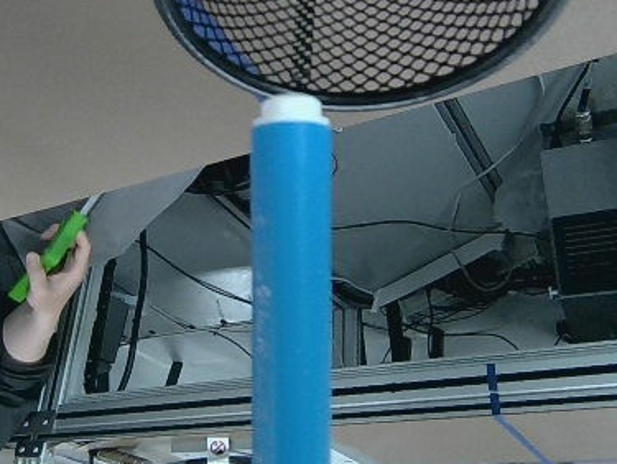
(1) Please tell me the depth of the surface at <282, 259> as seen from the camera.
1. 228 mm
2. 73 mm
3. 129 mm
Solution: 3. 129 mm
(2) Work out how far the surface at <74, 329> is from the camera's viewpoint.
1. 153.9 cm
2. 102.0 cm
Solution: 2. 102.0 cm
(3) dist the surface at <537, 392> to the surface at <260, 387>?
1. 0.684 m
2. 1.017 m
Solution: 1. 0.684 m
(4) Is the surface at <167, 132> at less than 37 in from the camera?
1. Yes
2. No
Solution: 1. Yes
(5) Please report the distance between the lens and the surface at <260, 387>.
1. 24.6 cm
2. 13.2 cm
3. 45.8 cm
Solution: 2. 13.2 cm
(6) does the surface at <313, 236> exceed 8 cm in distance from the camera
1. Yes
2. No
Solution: 1. Yes
